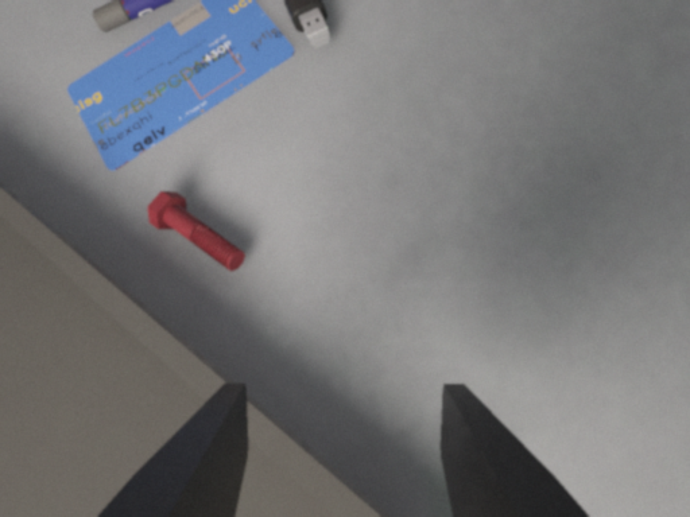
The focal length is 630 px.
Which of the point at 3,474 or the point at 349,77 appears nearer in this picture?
the point at 3,474

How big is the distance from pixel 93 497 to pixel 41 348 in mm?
56

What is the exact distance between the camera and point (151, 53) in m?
0.262

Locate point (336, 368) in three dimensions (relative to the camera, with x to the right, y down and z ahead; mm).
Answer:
(-3, 33, 190)

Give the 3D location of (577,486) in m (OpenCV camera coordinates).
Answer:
(0.060, 0.059, 0.163)

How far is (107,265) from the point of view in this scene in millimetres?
224

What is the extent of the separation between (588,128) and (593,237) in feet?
0.129

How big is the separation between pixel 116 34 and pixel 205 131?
0.245ft

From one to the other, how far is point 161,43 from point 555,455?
0.217 metres

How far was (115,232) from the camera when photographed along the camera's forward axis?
22.9 centimetres

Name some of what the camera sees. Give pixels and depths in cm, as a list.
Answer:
- bolt (202, 237): 20.8 cm
- plug (309, 19): 23.8 cm
- card (175, 76): 25.3 cm

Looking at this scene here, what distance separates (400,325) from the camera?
191mm

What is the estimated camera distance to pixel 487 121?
214 millimetres

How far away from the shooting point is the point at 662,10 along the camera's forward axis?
217 mm

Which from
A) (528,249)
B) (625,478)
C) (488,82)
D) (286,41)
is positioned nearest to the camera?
(625,478)

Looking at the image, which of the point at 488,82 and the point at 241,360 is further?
the point at 488,82

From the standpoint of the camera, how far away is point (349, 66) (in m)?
0.237

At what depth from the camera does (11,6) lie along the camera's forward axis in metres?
0.297
